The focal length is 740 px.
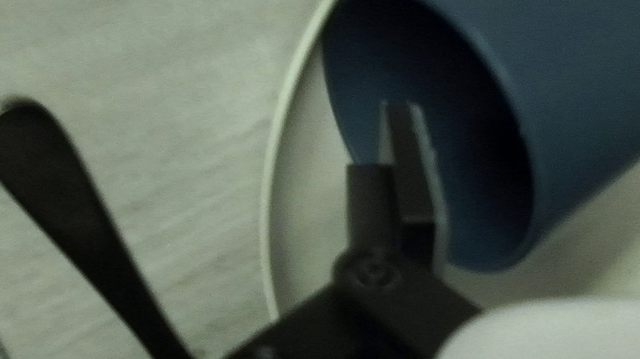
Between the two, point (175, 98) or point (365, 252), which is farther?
point (175, 98)

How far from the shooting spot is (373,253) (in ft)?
0.375

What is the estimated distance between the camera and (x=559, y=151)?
0.187 meters

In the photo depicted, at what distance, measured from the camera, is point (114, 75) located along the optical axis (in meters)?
0.210

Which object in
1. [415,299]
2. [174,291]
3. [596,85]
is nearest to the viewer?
[415,299]

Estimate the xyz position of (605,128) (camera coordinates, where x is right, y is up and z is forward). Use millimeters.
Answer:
(75, 14, 197)

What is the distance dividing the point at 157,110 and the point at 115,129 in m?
0.013

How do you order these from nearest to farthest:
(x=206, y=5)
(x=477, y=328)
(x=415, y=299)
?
(x=477, y=328) < (x=415, y=299) < (x=206, y=5)

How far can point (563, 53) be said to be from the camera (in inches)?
7.42

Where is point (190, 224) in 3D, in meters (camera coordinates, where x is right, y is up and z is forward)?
(-0.041, -0.014, 0.238)

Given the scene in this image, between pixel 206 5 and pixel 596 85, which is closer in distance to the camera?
pixel 596 85

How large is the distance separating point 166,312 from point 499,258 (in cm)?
10.7

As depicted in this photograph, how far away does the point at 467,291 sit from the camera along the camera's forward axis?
0.988 ft

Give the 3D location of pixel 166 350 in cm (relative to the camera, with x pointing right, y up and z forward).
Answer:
(-5.0, -5.5, 24.8)

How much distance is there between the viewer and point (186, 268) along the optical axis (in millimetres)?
242

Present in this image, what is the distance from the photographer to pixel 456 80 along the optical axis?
252 millimetres

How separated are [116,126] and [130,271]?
4.6cm

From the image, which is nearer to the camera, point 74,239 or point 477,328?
point 477,328

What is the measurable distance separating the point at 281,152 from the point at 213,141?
2.1 cm

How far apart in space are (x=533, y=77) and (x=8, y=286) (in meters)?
0.155

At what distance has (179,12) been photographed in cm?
21.2

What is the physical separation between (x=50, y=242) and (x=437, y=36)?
0.451 ft

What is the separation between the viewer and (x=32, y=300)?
8.72 inches
